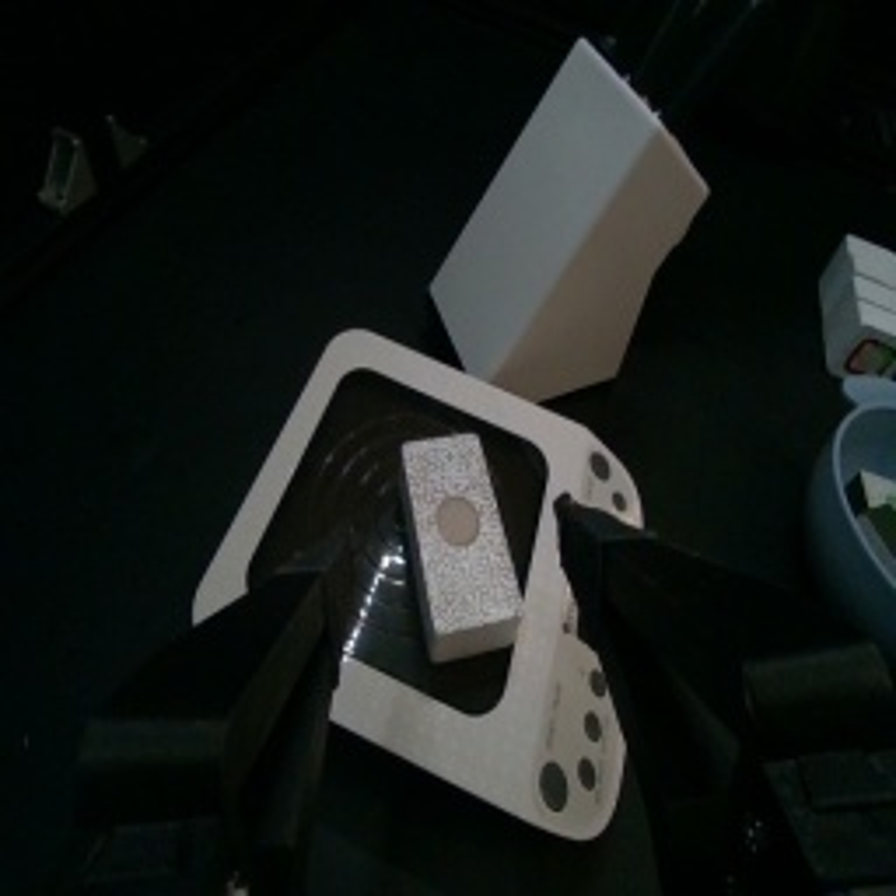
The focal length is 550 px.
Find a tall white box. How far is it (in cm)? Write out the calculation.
Position in the image: (572, 211)
Opposite edges: (490, 184), (649, 279)
Apparent size = sqrt((649 - 490)^2 + (279 - 184)^2) = 185 px
Actual size ≈ 9.4 cm
Depth = focal length * actual size / apparent size = 550 * 9.4 / 185 = 27.9 cm
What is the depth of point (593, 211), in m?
0.255
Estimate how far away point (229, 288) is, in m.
0.348
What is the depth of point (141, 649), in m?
0.237
